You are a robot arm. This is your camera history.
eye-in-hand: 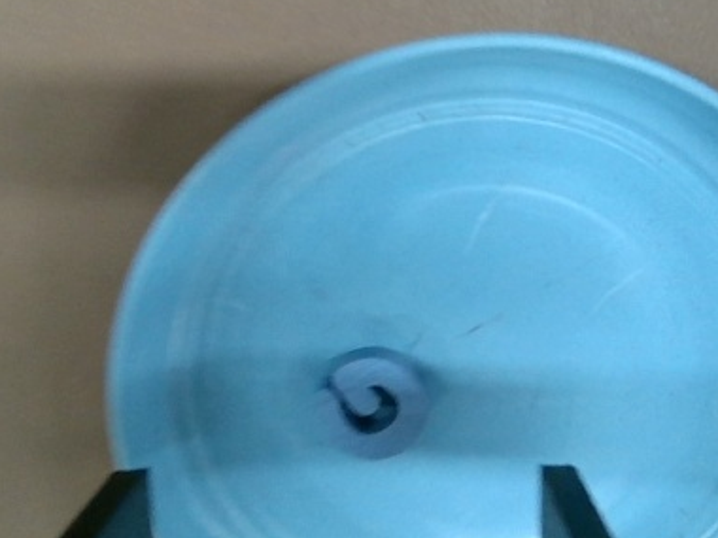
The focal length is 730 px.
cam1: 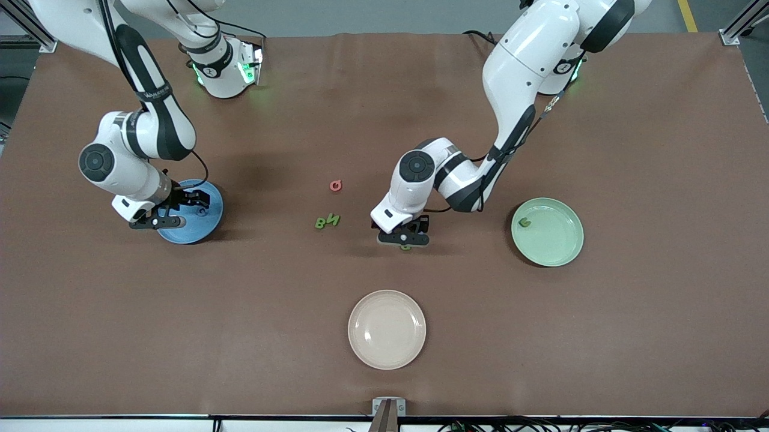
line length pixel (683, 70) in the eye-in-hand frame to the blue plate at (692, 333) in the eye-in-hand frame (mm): 72
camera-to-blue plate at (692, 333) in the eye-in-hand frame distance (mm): 200
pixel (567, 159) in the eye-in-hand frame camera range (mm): 187
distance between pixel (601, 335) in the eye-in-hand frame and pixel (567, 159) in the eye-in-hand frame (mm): 51
